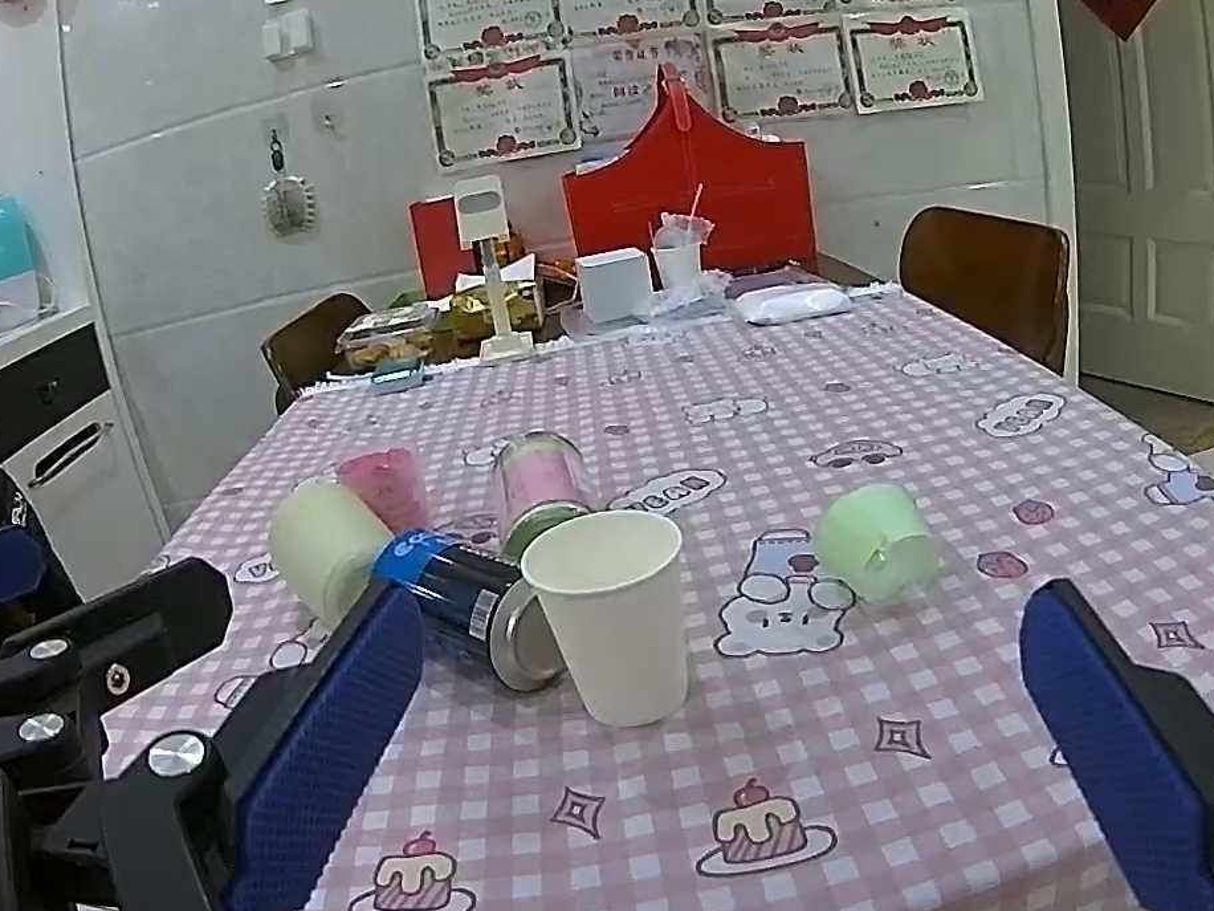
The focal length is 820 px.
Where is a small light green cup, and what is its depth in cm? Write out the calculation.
Position in the image: (872, 540)
Opposite edges: (829, 568), (921, 518)
Size in the image = √((921 - 829)² + (568 - 518)²) = 105 px
Physical size ≈ 5.6 cm
Depth = focal length × physical size / size in the image = 820 × 5.6 / 105 = 43.7 cm
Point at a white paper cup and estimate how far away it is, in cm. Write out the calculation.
Position in the image: (607, 581)
Opposite edges: (549, 622), (684, 614)
Size in the image = √((684 - 549)² + (622 - 614)²) = 135 px
Physical size ≈ 6.0 cm
Depth = focal length × physical size / size in the image = 820 × 6.0 / 135 = 36.4 cm
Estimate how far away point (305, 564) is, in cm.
43.3
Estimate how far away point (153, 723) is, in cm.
36.1
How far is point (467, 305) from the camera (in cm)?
114.9
